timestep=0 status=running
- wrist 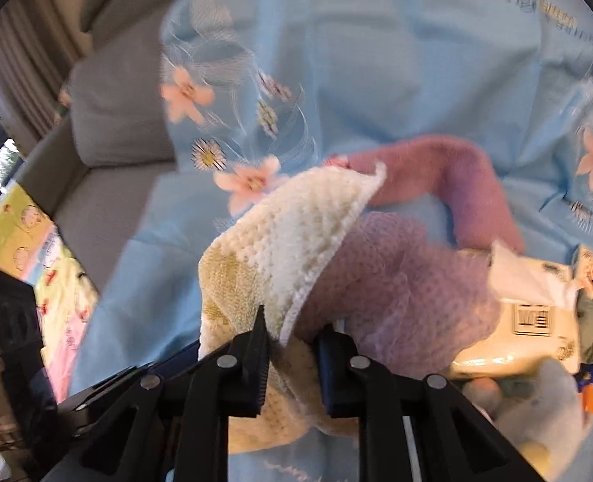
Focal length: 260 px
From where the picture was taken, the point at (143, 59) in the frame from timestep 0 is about 295 millimetres away.
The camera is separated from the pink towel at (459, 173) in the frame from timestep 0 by 196 millimetres.
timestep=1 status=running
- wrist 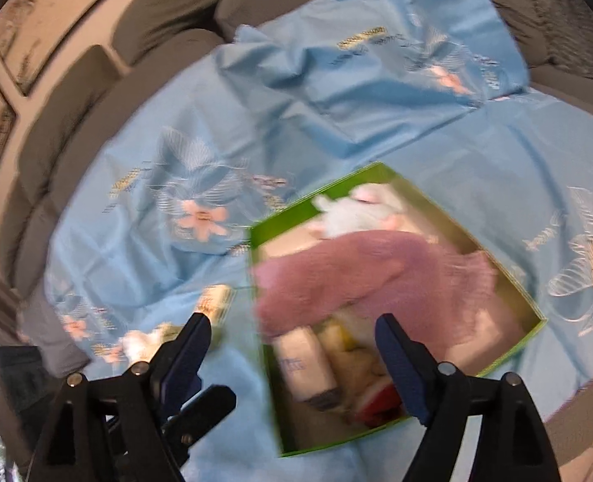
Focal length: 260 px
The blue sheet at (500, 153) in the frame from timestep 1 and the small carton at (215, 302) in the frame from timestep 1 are 485 millimetres apart.
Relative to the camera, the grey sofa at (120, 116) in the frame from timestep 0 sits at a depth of 368 millimetres.
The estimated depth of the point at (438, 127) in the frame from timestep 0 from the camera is 233 millimetres.
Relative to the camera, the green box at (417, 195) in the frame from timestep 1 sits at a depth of 243 millimetres.
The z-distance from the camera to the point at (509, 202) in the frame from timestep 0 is 203 millimetres.
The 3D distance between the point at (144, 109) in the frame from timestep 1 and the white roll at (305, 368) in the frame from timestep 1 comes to 530 millimetres.
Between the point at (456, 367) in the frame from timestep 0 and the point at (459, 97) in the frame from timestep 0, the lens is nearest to the point at (456, 367) in the frame from timestep 0.
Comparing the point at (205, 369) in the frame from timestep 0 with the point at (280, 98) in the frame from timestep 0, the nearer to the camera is the point at (205, 369) in the frame from timestep 0.
